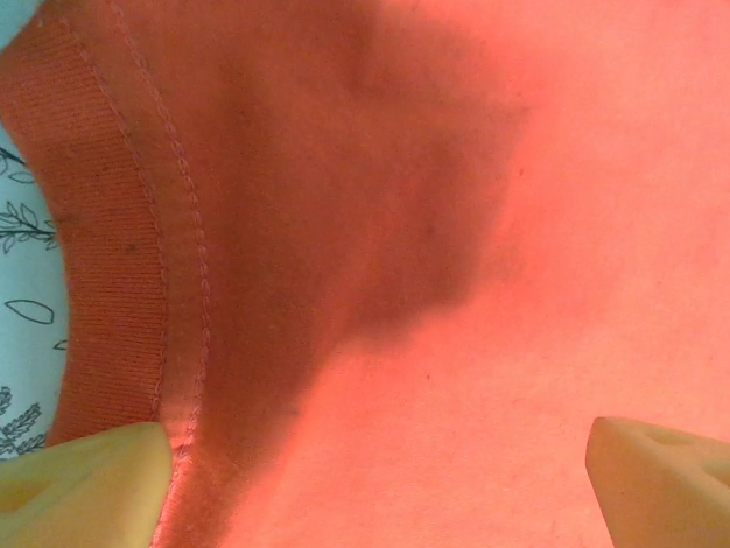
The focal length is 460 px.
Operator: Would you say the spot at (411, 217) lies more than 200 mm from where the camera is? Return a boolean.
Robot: False
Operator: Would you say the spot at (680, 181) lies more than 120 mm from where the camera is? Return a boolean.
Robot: True
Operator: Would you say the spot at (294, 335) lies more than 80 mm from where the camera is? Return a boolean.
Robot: True
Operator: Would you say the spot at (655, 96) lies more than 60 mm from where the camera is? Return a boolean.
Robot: True
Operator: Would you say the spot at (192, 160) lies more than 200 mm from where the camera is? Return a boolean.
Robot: False
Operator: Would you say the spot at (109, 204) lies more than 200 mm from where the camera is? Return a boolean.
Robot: False
